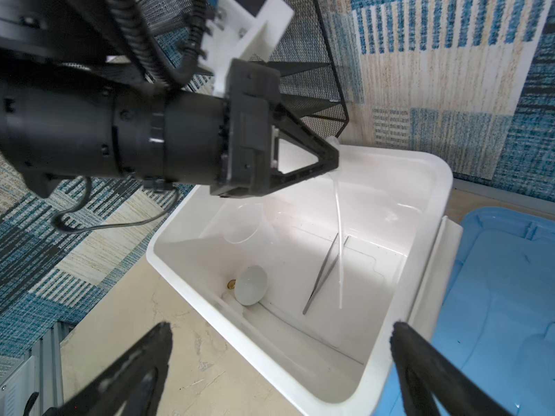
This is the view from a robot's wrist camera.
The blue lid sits 14 in from the gripper's fingertips.
